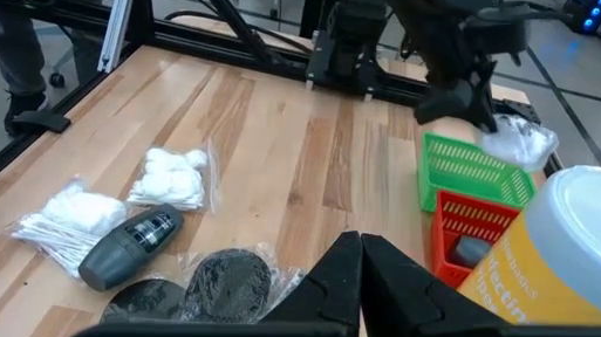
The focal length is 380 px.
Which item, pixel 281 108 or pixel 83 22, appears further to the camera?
pixel 83 22

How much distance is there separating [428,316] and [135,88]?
2.046 feet

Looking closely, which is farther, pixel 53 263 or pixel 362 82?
pixel 362 82

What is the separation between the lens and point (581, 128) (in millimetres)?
2712

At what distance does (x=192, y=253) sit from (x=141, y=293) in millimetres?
64

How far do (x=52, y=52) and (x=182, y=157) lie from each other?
2.110 metres

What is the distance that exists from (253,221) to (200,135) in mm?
170

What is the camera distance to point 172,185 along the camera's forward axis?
434mm

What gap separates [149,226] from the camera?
1.238ft

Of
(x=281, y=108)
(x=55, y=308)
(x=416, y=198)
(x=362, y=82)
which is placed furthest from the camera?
(x=362, y=82)

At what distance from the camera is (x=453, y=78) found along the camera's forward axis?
0.398m

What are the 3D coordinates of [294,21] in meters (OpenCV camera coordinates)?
(-0.037, -1.047, 2.757)

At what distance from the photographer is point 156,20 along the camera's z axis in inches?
27.97

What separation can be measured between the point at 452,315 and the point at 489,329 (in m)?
0.023

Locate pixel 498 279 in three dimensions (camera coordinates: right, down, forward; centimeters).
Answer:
(14.1, 7.9, 25.8)

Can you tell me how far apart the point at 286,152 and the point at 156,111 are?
0.199 m

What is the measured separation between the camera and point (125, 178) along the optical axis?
0.463 metres

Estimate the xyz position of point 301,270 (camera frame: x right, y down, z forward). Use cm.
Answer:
(0.2, 11.0, 40.5)

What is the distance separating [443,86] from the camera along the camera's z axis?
0.389m

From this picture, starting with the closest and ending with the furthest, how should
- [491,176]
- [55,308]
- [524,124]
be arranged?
1. [55,308]
2. [524,124]
3. [491,176]

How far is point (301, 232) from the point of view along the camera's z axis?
44.3 cm

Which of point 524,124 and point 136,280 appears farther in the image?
point 524,124

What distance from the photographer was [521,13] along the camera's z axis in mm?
362
